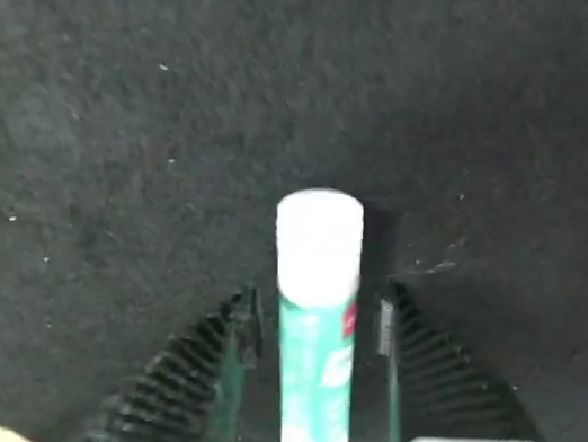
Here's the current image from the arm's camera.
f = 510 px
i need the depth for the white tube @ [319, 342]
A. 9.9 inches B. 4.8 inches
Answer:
B
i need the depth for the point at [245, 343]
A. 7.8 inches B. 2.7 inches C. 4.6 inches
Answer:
C
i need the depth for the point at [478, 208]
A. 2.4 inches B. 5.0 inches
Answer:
B
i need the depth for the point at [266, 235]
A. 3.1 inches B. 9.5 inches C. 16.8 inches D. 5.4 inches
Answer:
D
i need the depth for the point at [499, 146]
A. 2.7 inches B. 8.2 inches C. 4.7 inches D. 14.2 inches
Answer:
C
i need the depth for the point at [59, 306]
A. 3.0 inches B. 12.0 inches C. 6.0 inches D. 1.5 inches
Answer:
C
